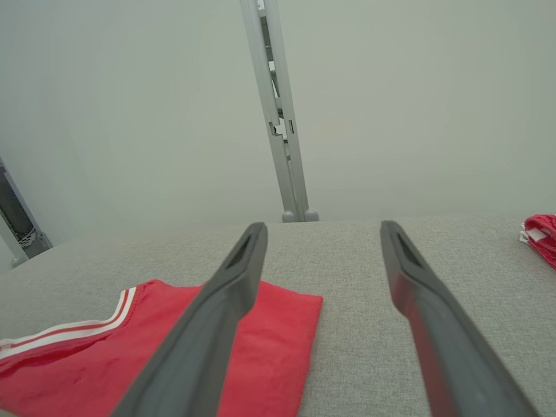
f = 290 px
I'm trying to tell which is farther from the camera, the spot at (350, 311) or the spot at (505, 65).
the spot at (505, 65)
What depth does the camera see the spot at (79, 340) at?
0.253 metres
At what distance from the camera does the spot at (81, 302) appear?
0.401 metres
What is the direct line distance between the spot at (505, 65) and the spot at (350, 311)?
0.672 metres
Say the depth of the spot at (545, 234).
0.299 metres
The spot at (79, 340) from the spot at (114, 16), distance?
0.827 metres
Please identify which of the spot at (70, 234) and the spot at (114, 16) is nearest the camera.
the spot at (114, 16)
